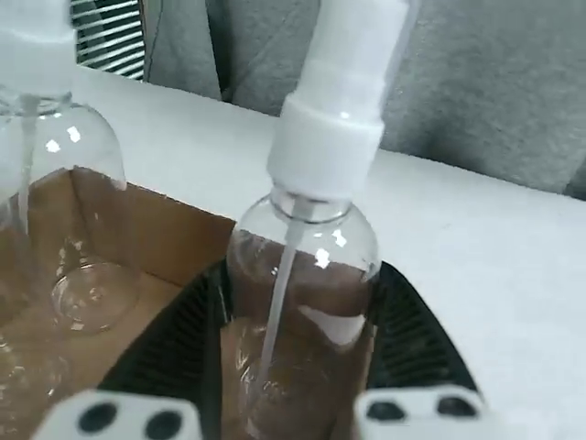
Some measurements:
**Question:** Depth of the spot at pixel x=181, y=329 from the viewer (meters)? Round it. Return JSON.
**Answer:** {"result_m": 0.10}

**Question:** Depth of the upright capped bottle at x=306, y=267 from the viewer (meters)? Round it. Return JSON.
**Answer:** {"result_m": 0.11}

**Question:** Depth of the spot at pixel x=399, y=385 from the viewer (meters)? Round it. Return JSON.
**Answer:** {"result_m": 0.08}

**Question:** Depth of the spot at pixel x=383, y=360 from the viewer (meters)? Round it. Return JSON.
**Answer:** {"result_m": 0.09}

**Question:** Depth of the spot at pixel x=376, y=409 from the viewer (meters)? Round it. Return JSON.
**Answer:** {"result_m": 0.07}

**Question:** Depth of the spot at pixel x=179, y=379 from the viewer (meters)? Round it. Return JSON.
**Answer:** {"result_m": 0.09}

